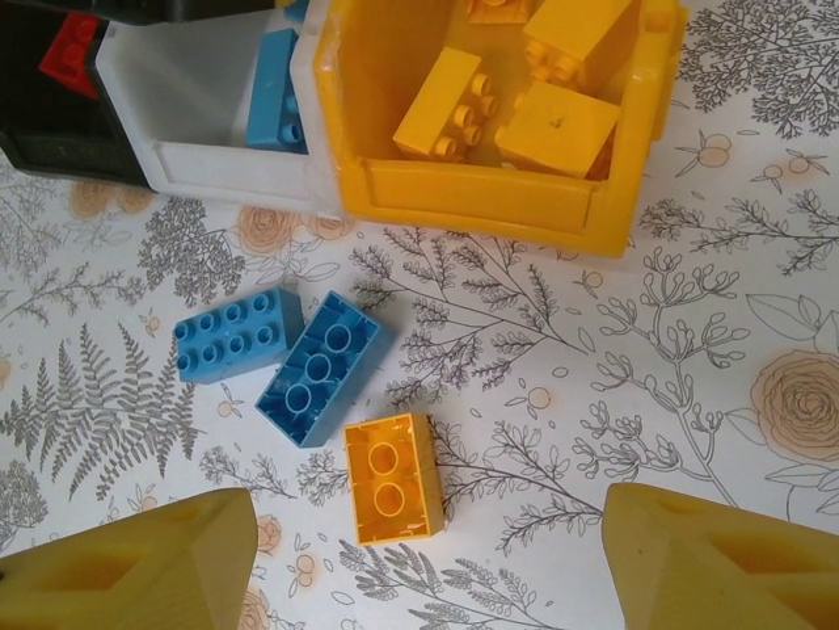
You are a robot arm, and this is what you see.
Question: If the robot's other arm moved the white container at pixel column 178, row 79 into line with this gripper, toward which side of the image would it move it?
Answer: Right

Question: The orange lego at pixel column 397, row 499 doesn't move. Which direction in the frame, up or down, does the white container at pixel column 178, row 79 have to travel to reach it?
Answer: Down

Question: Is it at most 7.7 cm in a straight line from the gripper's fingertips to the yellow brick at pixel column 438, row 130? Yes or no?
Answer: No

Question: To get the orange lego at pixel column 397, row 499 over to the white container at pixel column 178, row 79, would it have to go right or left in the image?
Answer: Left

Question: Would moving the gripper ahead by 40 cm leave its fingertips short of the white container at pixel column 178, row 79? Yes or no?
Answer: No

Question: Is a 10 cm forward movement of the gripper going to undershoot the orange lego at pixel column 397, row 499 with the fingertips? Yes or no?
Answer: No

